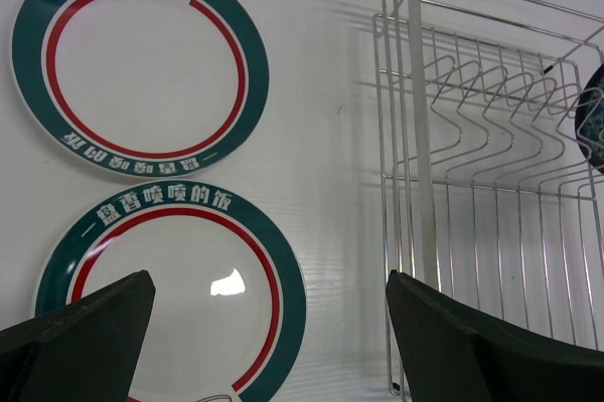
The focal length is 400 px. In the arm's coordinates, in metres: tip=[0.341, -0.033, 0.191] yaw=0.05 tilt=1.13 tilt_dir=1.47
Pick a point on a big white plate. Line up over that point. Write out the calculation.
Big white plate: pixel (224, 333)
Where the gripper would land: (211, 305)
Gap right in the image ≈ 0.012 m
Gap up in the image ≈ -0.022 m
Image right, in the arm's axes = (cos(yaw), sin(yaw)) = (cos(0.05), sin(0.05)) = (0.999, 0.050)
Image up, in the arm's axes = (-sin(yaw), cos(yaw)) = (-0.050, 0.999)
Move = gap right × image right + gap up × image up = 0.012 × (0.999, 0.050) + (-0.022) × (-0.050, 0.999) = (0.013, -0.021) m
New position = tip + move = (0.341, -0.033) + (0.013, -0.021) = (0.354, -0.054) m
Length of the move = √(0.013² + (-0.021)²) = 0.025 m
Already lined up (within 0.02 m)? 0.025 ≥ 0.02, so no
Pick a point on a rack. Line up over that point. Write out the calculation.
Rack: pixel (490, 186)
Where the gripper would land: (211, 305)
Gap right in the image ≈ 0.296 m
Gap up in the image ≈ 0.127 m
Image right, in the arm's axes = (cos(yaw), sin(yaw)) = (cos(0.05), sin(0.05)) = (0.999, 0.050)
Image up, in the arm's axes = (-sin(yaw), cos(yaw)) = (-0.050, 0.999)
Move = gap right × image right + gap up × image up = 0.296 × (0.999, 0.050) + 0.127 × (-0.050, 0.999) = (0.289, 0.142) m
New position = tip + move = (0.341, -0.033) + (0.289, 0.142) = (0.630, 0.109) m
Length of the move = √(0.289² + 0.142²) = 0.322 m
Already lined up (within 0.02 m)? 0.322 ≥ 0.02, so no
